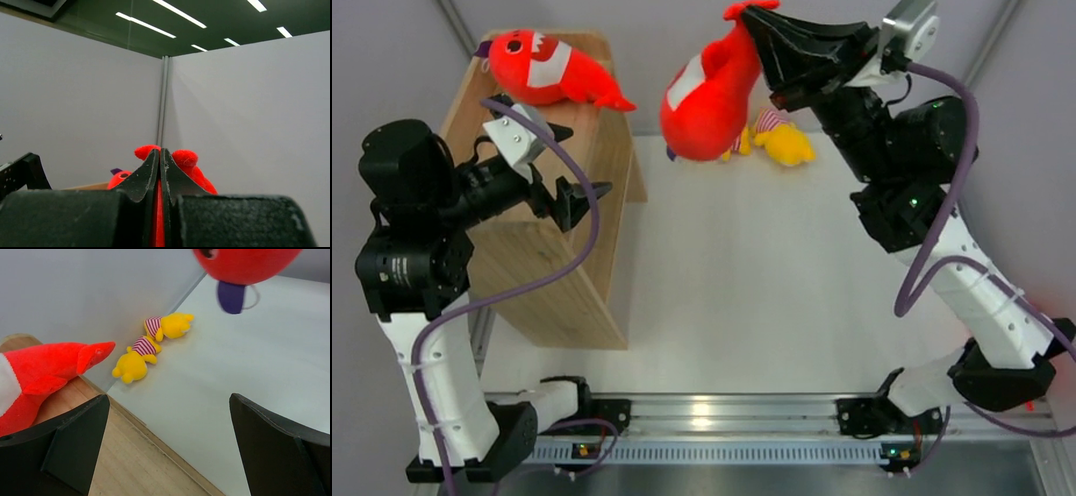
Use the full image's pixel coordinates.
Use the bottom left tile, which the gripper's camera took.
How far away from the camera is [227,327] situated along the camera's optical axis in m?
0.788

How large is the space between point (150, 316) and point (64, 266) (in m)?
0.381

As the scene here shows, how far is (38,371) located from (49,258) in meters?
0.425

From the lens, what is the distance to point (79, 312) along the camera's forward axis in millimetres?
640

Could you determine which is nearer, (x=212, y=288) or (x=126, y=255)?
(x=126, y=255)

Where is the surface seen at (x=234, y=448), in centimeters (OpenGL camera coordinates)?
(19.1, -20.9, -57.5)

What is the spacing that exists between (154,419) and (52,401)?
0.444 metres

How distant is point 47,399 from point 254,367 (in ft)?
1.945

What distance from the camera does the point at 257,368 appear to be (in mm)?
670

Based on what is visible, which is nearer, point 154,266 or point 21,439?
point 21,439

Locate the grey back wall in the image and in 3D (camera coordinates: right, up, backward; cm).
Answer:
(72, 291), at (-26.2, 23.1, -60.0)

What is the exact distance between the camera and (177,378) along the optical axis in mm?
746

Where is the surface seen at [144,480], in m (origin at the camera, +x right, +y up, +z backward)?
(-0.019, -0.100, -0.195)

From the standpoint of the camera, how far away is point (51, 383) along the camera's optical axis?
24.5 centimetres

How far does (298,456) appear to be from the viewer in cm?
6.9

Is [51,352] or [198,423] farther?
[198,423]

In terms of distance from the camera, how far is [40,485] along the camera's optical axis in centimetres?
7.5

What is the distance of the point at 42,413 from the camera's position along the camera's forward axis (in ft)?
0.911
